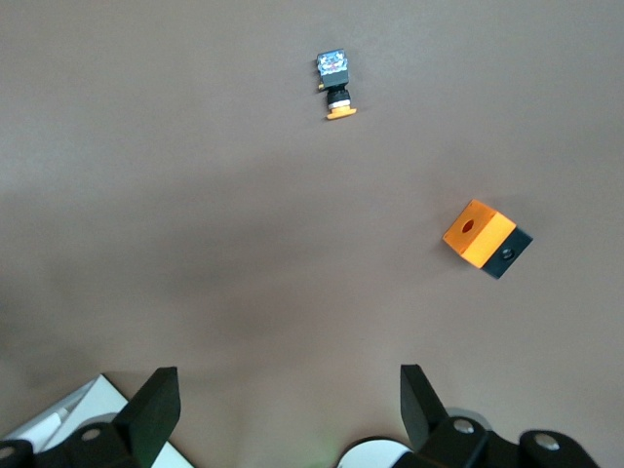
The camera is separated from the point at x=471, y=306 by 0.60 m.
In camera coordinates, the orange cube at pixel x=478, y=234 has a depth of 0.48 m.
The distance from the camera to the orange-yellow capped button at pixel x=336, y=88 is 0.47 m.
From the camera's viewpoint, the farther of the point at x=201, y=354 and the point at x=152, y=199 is the point at x=201, y=354.
